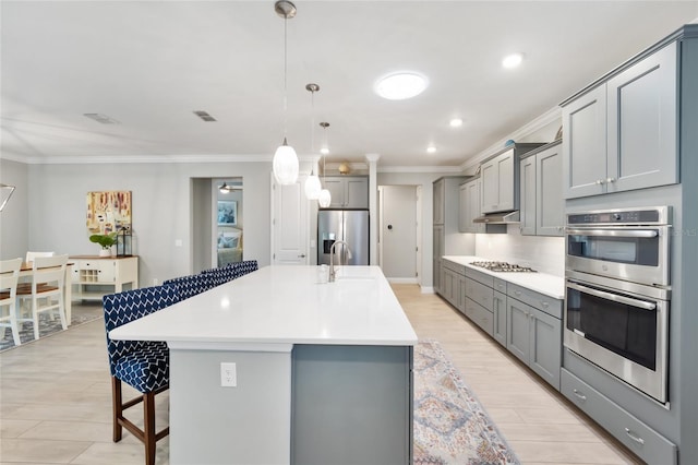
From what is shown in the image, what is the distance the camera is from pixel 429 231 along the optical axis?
616cm

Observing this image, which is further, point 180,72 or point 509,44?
point 180,72

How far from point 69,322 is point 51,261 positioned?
0.95 m

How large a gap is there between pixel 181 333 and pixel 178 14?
184cm

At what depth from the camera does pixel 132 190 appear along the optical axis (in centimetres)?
556

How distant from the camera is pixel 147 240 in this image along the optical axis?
557cm

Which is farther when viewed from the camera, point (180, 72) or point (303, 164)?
point (303, 164)

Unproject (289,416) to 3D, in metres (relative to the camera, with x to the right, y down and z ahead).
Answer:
(-0.26, 0.79, 1.31)

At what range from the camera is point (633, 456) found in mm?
1734

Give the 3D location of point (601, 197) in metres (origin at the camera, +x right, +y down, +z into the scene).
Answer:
(1.57, -0.22, 1.89)

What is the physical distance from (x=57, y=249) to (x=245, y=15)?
20.5 ft

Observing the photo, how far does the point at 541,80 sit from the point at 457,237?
3.17m

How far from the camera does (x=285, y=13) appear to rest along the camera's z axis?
1766 millimetres

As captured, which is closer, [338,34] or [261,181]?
[338,34]

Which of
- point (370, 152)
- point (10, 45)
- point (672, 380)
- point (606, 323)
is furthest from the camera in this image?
point (370, 152)

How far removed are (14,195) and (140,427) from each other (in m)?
5.77

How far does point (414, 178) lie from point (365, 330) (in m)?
5.22

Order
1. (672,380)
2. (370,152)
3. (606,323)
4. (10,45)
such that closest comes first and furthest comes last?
(672,380), (606,323), (10,45), (370,152)

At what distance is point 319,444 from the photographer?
1331 mm

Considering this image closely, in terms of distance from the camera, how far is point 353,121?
3619 millimetres

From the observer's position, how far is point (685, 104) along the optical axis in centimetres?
142

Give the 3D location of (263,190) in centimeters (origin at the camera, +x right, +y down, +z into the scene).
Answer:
(-154, -75, 547)

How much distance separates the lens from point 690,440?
141 cm
